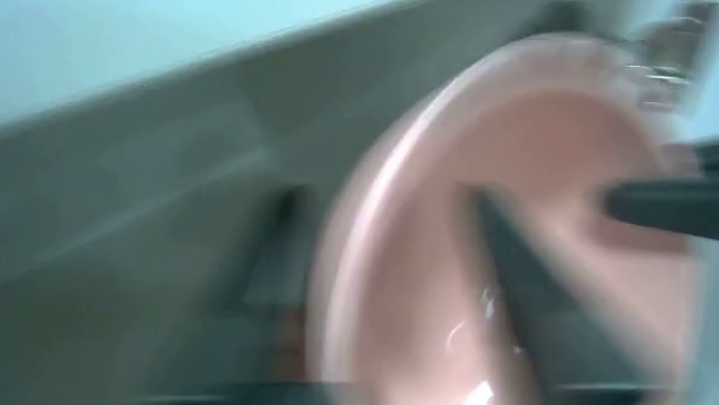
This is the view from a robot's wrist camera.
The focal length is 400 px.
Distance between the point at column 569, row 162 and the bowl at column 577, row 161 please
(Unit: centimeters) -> 0.3
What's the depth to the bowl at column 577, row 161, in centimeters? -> 15.9
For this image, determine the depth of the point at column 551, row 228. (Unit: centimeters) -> 16.8
